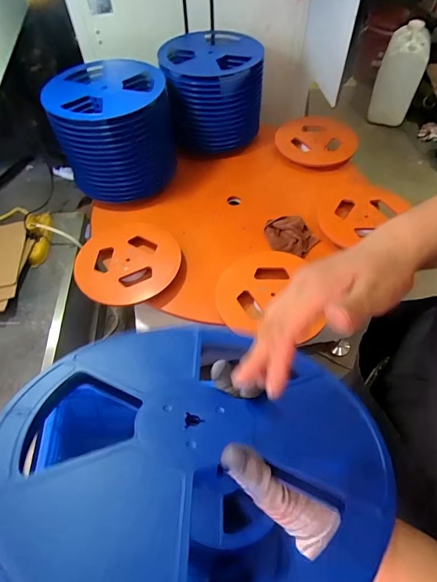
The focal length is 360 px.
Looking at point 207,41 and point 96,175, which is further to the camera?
point 207,41

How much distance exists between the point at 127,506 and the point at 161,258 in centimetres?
77.0

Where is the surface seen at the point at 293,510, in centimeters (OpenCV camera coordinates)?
(6.0, 17.6, 29.0)

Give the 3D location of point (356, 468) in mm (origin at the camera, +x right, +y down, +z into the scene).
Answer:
(105, 135, 275)

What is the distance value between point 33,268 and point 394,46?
2.17 m

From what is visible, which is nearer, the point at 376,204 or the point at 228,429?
the point at 228,429

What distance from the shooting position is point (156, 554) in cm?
22.1

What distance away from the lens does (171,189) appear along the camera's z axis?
3.927ft

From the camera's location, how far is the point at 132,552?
0.22 metres

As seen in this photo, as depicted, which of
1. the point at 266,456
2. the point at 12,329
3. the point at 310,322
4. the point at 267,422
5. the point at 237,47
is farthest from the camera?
the point at 237,47

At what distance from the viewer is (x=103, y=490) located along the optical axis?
0.26 m

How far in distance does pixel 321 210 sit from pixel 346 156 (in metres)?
0.25

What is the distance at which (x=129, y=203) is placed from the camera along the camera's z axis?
1145mm

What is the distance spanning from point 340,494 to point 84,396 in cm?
26.6

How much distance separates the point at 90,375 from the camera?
370mm

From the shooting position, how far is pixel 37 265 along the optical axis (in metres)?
1.07

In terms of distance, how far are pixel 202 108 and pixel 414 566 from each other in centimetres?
117.1

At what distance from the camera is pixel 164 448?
29.0cm

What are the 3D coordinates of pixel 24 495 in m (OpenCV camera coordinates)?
(-0.132, 0.139, 0.245)

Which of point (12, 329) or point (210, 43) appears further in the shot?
point (210, 43)

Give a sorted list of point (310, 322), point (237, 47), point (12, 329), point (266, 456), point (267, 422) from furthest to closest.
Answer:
point (237, 47), point (12, 329), point (267, 422), point (266, 456), point (310, 322)

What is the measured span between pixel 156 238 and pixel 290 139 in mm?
618

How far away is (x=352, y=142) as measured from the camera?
3.911 ft
